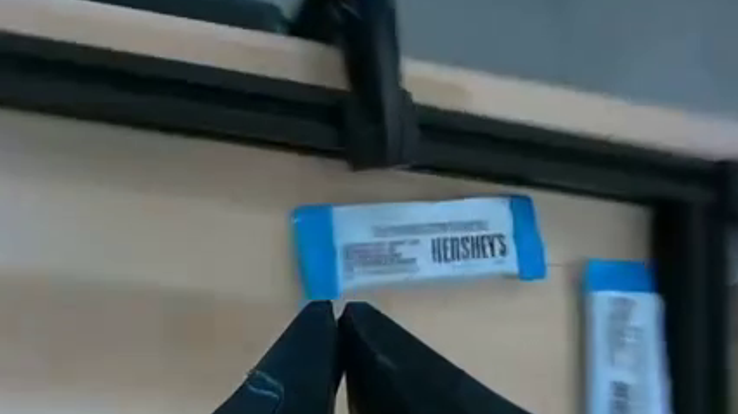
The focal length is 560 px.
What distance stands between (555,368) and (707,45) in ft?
4.040

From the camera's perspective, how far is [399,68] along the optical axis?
8.69 inches

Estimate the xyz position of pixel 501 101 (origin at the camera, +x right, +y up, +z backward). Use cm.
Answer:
(5.9, 4.8, -27.1)

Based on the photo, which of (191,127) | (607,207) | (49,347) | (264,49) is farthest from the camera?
(607,207)

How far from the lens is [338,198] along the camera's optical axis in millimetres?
236

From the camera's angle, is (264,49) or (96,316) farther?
(264,49)

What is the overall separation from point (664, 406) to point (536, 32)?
95.4 cm

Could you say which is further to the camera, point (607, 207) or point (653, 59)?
point (653, 59)

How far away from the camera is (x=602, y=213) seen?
0.926ft

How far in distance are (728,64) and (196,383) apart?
137.1cm

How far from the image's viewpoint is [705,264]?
0.928ft

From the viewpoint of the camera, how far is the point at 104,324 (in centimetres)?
19.3

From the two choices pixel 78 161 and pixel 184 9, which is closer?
pixel 78 161

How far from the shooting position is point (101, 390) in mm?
188

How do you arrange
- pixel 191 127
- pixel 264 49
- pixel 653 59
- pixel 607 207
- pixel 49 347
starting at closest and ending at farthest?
pixel 49 347 < pixel 191 127 < pixel 264 49 < pixel 607 207 < pixel 653 59

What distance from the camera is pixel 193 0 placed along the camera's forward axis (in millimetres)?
259

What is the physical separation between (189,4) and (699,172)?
0.868 feet

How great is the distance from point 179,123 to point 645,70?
1.168 metres

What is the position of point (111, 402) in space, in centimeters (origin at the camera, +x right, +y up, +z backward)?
(-9.3, -7.1, -18.8)

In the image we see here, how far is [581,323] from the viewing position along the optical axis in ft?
0.871

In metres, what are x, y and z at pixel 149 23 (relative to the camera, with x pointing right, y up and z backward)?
(-0.090, 0.075, -0.224)

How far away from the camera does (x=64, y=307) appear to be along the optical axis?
18.9 cm
